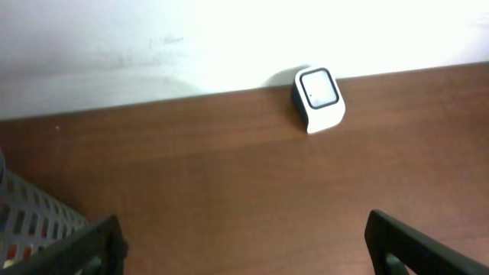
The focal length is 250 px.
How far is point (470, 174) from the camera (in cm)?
53.0
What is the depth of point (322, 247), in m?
0.460
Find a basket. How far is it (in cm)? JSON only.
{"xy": [38, 220], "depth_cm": 30.4}
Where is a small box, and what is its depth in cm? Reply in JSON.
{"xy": [318, 101], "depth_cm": 53.0}
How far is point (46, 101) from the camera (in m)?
0.554
